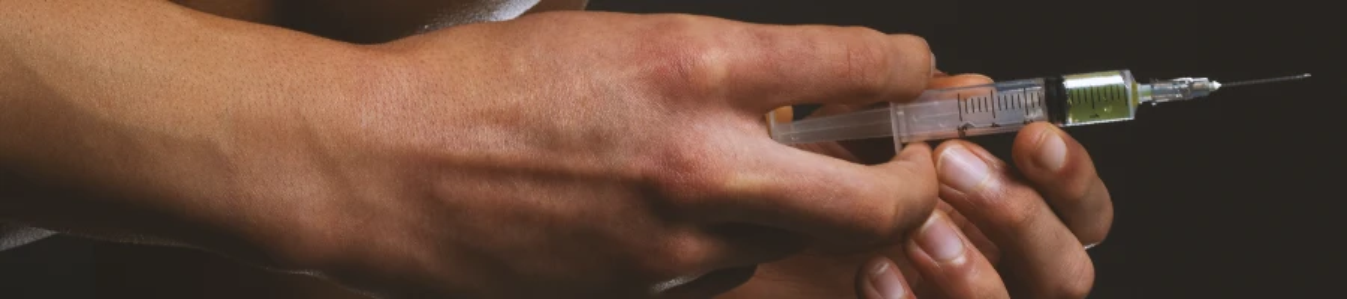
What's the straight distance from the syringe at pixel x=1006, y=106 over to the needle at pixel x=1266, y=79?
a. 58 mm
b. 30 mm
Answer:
a
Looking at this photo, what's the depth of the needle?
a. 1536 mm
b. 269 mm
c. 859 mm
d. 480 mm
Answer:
d
